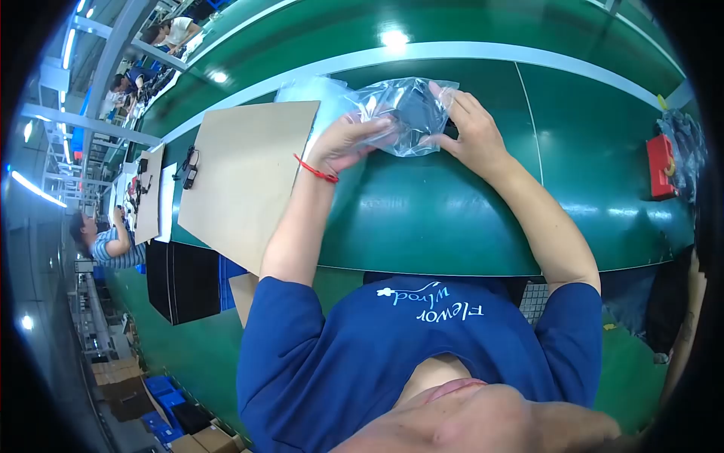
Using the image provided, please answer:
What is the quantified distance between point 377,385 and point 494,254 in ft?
0.854

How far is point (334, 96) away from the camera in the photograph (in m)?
0.415

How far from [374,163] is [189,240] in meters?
0.601

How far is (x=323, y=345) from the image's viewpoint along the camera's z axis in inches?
8.05

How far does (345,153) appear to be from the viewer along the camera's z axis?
32.0cm

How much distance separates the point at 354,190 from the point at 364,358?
27.7 cm

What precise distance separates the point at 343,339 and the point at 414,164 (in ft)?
0.934

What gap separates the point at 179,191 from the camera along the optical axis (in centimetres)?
61.5

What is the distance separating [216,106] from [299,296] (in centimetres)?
65.5

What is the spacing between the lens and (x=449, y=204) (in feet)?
1.119

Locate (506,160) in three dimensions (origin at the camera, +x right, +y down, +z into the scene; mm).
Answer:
(191, -79, 255)

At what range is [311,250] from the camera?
1.112 feet

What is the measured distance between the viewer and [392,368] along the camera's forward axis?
0.176 meters

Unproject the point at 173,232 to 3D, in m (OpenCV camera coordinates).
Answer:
(-0.663, 0.042, 0.621)

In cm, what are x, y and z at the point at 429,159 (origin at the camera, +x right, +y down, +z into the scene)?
(11.2, -10.0, 36.3)

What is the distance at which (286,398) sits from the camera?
145 millimetres

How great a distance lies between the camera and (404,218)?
1.186 feet
